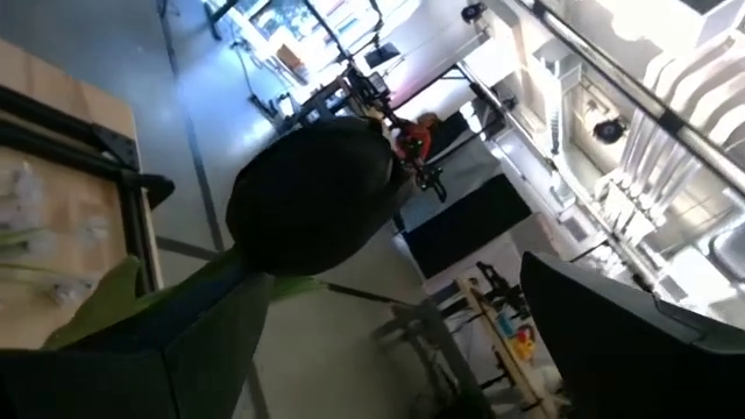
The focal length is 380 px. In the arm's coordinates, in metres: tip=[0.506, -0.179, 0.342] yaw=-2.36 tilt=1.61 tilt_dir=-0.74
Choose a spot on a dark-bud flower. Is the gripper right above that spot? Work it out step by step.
Dark-bud flower: pixel (310, 204)
Spot straight below the gripper: below the image
Offset right in the image: about -0.035 m
Offset up in the image: about -0.014 m (measured in the arm's xy plane; from this camera angle, the point appears above the landing spot)
Image right, in the arm's axes = (cos(yaw), sin(yaw)) = (cos(-2.36), sin(-2.36)) = (-0.710, -0.704)
Image up, in the arm's axes = (-sin(yaw), cos(yaw)) = (0.704, -0.710)
Move = offset right * image right + offset up * image up = -0.035 * (-0.710, -0.704) + (-0.014) * (0.704, -0.710) = (0.015, 0.035) m
Target = tip + move = (0.506, -0.179) + (0.015, 0.035) = (0.521, -0.144) m
Distance to move = sqrt(0.015^2 + 0.035^2) = 0.038 m
Lined up (within 0.02 m)? 0.038 >= 0.02, so no
